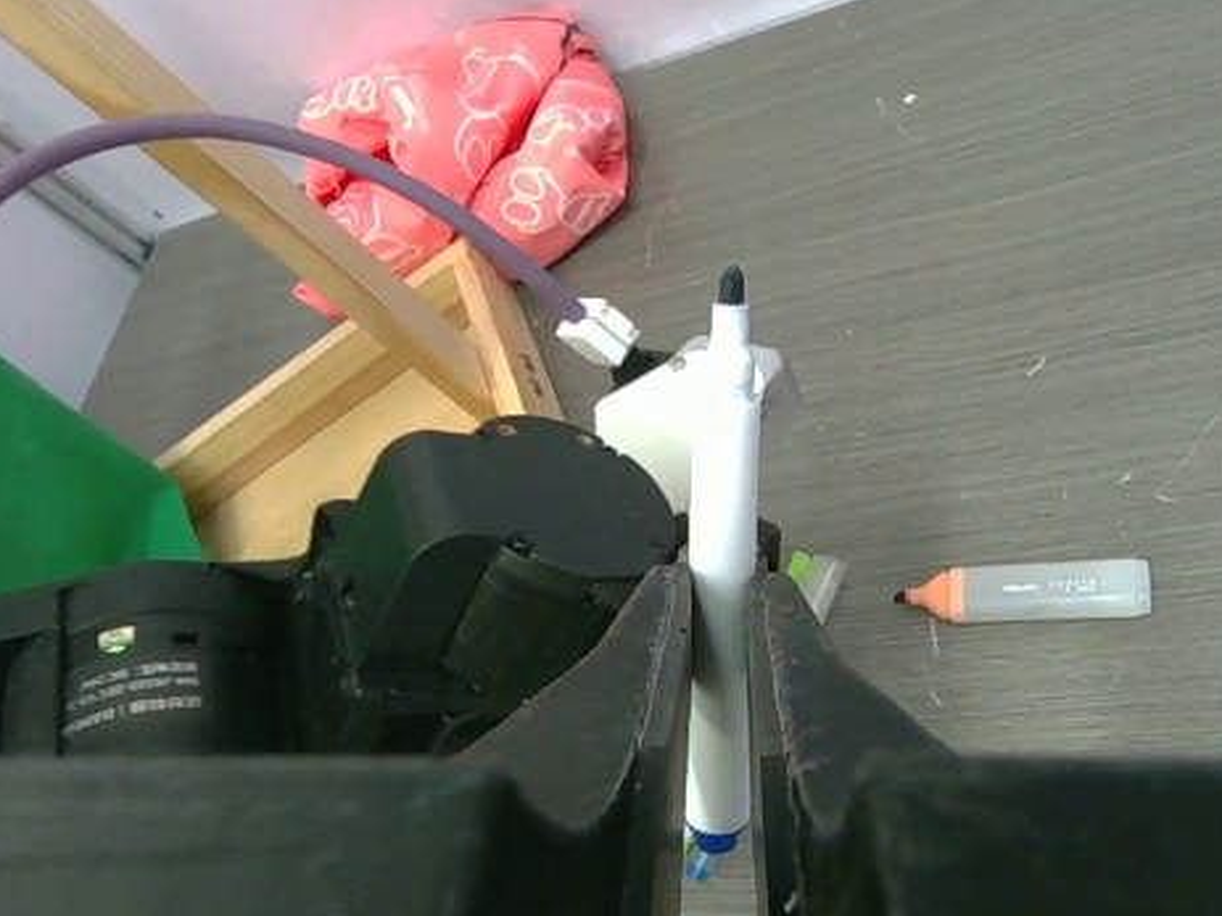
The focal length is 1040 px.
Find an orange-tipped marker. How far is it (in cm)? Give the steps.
Location: (1104, 587)
Edges: (895, 599), (1149, 586)
Size in the image = sqrt((1149 - 895)^2 + (599 - 586)^2) = 254 px
Actual size ≈ 10.2 cm
Distance = focal length * actual size / size in the image = 1040 * 10.2 / 254 = 41.8 cm
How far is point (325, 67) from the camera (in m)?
0.792
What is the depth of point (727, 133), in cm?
65.7
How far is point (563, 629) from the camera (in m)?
0.239
